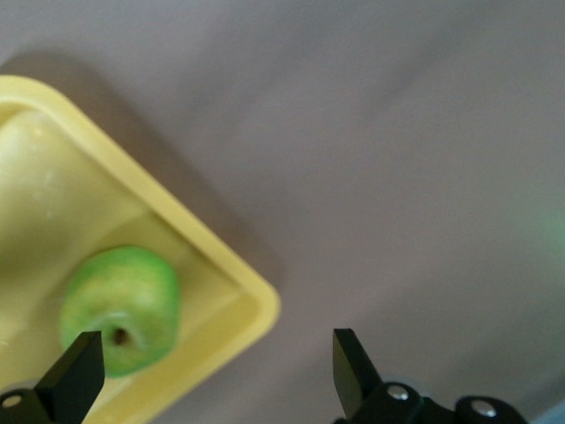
Query: How about the apple, does it exceed 1 inch across? Answer yes or no.
Result: Yes.
